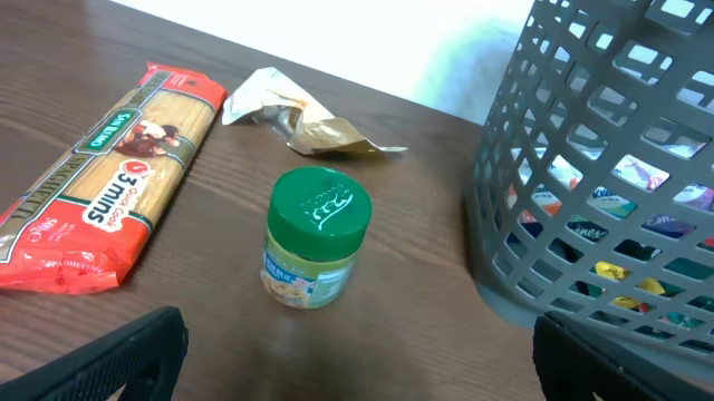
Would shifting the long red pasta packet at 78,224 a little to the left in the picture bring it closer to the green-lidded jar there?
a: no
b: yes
a: no
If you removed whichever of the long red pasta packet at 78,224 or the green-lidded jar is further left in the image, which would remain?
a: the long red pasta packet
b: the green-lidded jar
b: the green-lidded jar
